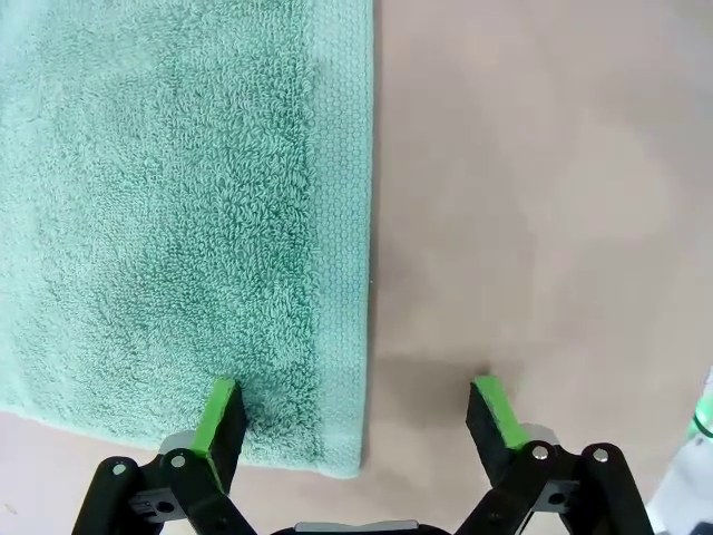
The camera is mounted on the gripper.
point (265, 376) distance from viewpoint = 14.4 cm
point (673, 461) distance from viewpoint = 15.1 cm
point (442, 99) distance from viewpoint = 11.1 cm
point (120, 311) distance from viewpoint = 14.0 cm
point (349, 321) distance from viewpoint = 13.5 cm
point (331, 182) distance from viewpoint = 12.1 cm
